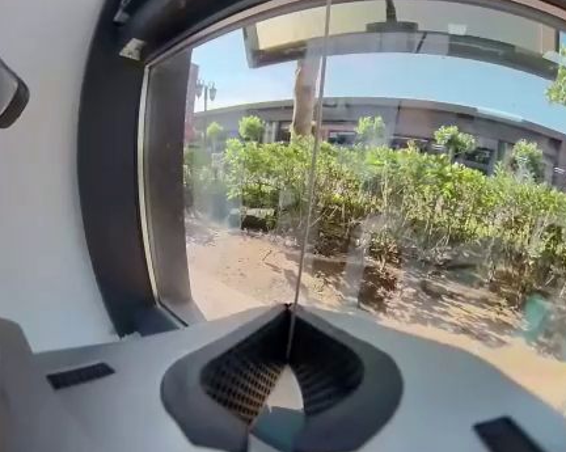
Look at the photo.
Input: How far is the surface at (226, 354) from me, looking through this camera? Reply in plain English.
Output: It's roughly 6.7 cm from the lens.
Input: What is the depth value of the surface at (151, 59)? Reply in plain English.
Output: The depth is 27.0 cm.
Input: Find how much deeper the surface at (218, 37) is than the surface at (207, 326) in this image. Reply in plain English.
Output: 13.2 cm farther.
